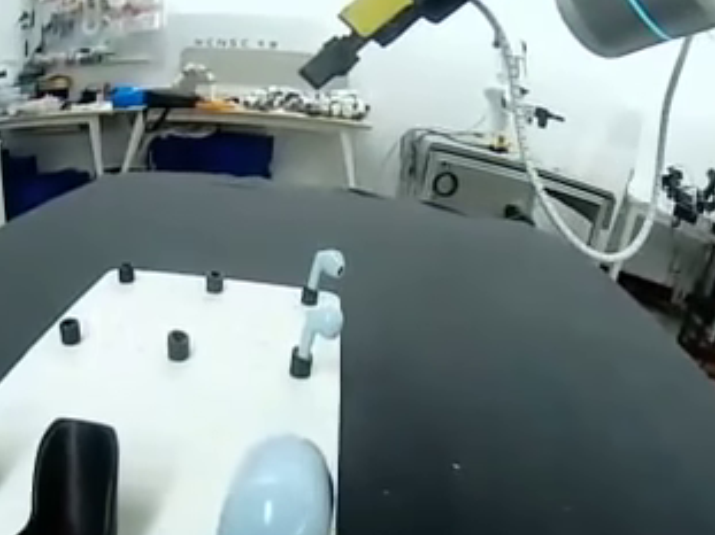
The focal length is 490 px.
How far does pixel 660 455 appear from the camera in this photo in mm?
234

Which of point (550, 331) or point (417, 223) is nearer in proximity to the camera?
point (550, 331)

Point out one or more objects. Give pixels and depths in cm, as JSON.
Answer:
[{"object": "board", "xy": [185, 402], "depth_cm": 19.2}]

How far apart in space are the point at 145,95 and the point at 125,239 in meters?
2.422

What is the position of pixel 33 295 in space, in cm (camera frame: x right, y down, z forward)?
(-21.6, 1.0, 27.6)

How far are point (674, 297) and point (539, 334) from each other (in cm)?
367.4

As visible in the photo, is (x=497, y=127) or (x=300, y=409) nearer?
(x=300, y=409)

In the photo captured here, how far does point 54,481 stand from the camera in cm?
10.4

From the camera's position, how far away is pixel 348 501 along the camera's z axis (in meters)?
0.168

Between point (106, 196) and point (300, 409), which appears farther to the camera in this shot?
point (106, 196)

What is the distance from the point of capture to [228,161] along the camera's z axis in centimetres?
265.1

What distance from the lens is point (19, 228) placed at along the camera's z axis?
400 mm

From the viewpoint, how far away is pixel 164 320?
256 mm

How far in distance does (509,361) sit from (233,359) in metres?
0.176

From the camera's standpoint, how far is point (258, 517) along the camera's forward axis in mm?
83

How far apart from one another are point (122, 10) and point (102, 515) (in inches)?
136.38

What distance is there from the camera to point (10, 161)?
2581 mm

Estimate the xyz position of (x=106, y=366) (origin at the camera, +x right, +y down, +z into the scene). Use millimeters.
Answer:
(-119, 44, 205)
